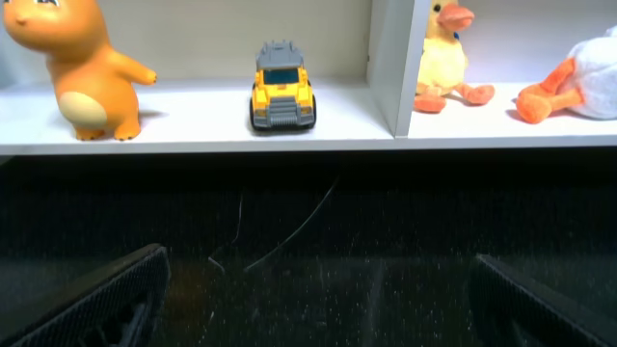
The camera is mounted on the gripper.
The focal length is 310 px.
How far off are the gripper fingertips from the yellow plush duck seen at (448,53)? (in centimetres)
32.9 centimetres
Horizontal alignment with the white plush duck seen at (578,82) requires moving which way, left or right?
right
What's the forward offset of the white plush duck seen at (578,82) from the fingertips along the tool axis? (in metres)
0.252 metres
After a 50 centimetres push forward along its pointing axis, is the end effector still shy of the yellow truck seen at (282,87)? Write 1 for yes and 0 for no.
0
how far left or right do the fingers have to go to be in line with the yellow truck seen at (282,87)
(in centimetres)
left: 3.1 centimetres
